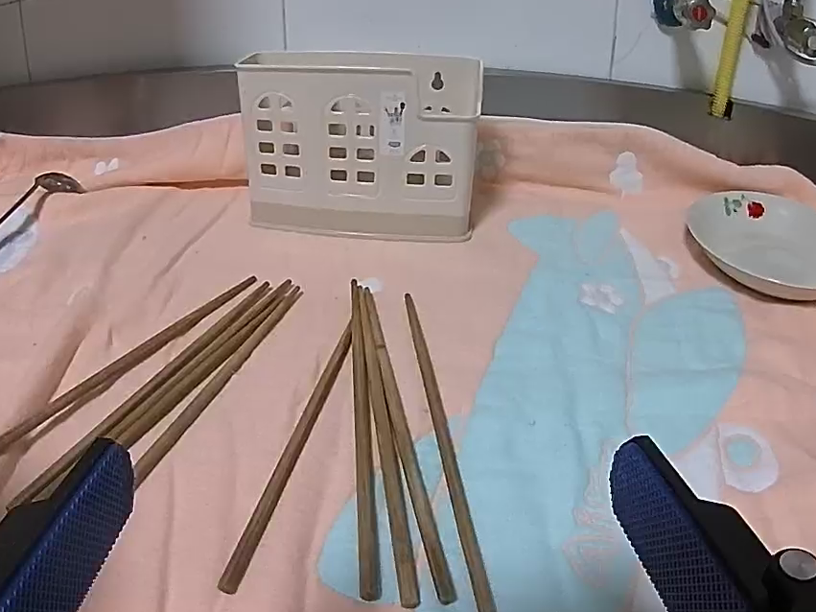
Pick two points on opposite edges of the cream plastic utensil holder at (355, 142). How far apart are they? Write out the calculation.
Physical size: about 18.7 cm
Edges: (244, 137), (475, 150)
Apparent size = sqrt((475 - 244)^2 + (150 - 137)^2) = 231 px
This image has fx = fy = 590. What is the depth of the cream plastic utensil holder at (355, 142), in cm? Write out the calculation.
Depth = focal length * physical size / apparent size = 590 * 18.7 / 231 = 47.8 cm
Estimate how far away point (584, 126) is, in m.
0.535
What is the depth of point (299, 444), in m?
0.293
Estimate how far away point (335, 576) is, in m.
0.230
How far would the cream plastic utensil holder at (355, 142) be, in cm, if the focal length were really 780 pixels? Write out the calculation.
Depth = focal length * physical size / apparent size = 780 * 18.7 / 231 = 63.1 cm
